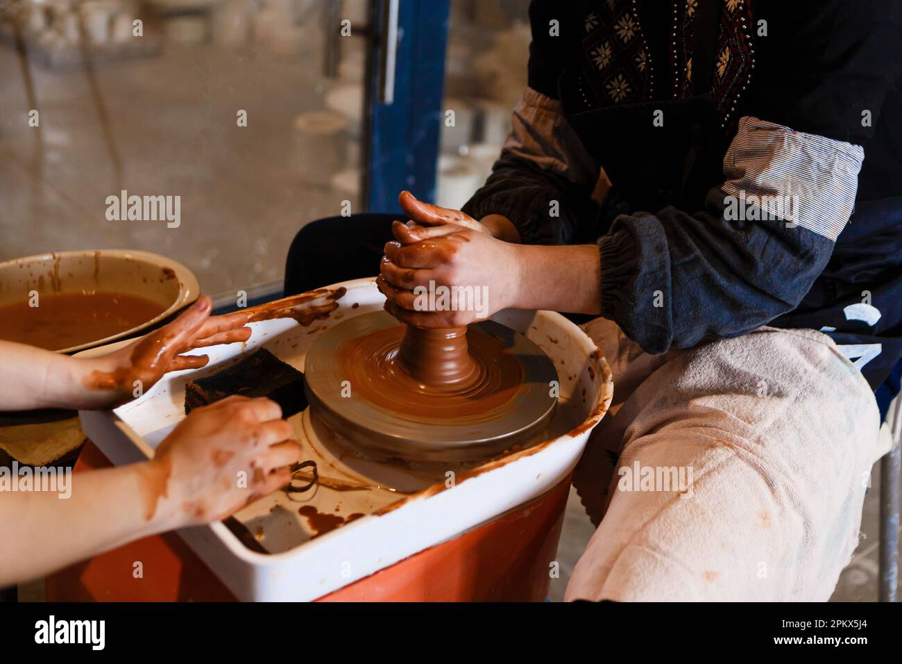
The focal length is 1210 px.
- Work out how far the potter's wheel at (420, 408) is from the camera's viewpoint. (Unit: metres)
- approx. 1.362m
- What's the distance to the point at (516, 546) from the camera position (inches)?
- approx. 50.9in
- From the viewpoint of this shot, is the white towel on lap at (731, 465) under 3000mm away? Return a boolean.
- true
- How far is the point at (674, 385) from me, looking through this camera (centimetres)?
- approx. 139.8cm
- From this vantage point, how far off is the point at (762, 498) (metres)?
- approx. 1.256m
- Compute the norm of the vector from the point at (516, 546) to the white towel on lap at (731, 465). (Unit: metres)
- approx. 0.243m
